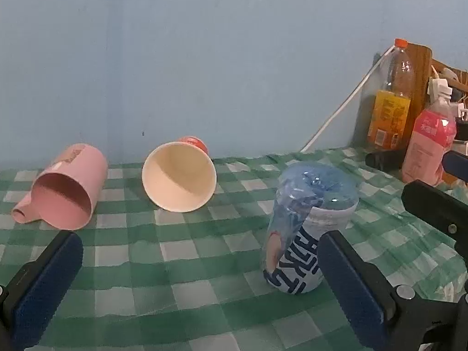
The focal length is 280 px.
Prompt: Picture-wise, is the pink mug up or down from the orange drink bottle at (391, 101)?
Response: down

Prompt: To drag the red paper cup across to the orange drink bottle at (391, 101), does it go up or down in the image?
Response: up

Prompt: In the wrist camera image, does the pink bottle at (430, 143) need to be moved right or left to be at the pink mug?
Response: left

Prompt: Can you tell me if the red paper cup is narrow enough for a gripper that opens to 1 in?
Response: no

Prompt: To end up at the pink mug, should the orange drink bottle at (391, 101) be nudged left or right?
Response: left

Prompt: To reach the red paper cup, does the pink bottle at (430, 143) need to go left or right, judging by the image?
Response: left

